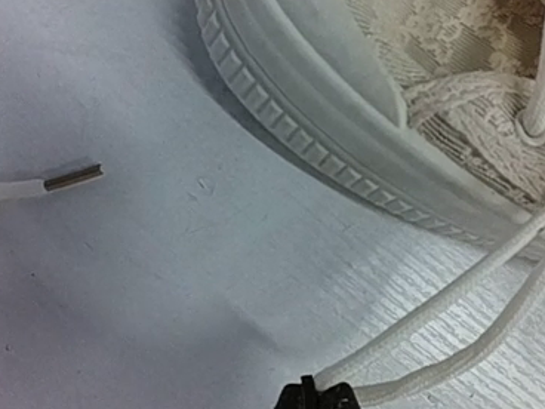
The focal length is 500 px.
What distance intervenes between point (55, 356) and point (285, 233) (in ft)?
0.258

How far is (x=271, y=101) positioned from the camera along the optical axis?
11.6 centimetres

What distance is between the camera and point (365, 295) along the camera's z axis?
142 millimetres

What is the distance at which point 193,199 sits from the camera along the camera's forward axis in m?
0.144

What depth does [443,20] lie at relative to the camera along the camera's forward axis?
0.104 meters

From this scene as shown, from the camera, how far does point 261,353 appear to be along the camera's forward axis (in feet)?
0.459

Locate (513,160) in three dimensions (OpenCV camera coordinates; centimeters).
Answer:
(5.1, -0.8, 9.8)

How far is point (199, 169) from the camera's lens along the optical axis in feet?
0.475

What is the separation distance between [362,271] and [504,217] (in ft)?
0.158

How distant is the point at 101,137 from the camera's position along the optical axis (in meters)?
0.145

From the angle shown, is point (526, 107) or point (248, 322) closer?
point (526, 107)

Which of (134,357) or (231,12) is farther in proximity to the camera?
(134,357)

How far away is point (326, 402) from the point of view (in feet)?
0.289

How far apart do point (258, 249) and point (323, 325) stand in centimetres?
2.8

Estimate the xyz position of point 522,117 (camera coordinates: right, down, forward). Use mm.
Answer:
(53, -18, 96)

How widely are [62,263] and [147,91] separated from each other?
0.188 feet

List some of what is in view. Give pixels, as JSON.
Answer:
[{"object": "lace", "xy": [539, 283]}]
